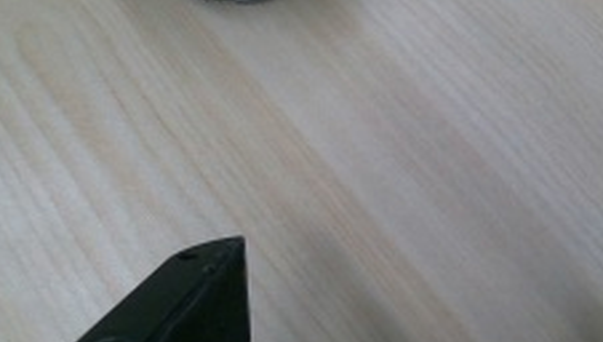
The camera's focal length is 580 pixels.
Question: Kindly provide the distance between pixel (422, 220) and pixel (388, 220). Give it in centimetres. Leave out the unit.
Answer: 0.8

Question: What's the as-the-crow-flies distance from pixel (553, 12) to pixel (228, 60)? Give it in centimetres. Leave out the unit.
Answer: 7.9

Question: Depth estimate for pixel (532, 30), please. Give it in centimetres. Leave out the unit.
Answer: 13.4

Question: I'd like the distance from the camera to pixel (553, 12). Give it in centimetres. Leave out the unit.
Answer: 13.5

